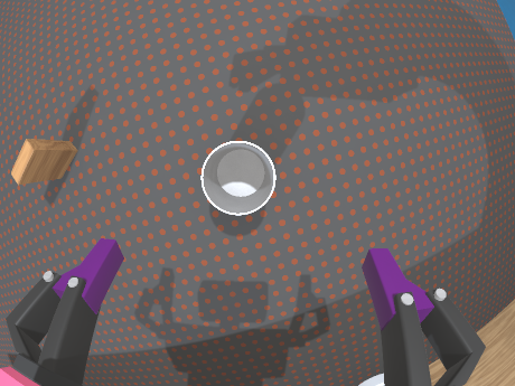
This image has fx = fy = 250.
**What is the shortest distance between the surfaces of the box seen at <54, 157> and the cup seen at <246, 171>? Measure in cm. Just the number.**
14.7

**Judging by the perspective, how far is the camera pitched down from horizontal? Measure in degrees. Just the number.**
82

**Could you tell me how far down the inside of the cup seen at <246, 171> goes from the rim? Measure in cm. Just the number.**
6.6

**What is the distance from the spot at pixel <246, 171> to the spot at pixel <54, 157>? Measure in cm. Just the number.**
18.2

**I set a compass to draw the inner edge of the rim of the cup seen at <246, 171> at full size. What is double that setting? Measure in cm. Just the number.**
4.3

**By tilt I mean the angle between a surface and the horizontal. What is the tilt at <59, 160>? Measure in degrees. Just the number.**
90

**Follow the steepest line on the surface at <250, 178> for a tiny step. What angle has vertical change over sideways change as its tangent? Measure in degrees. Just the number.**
0

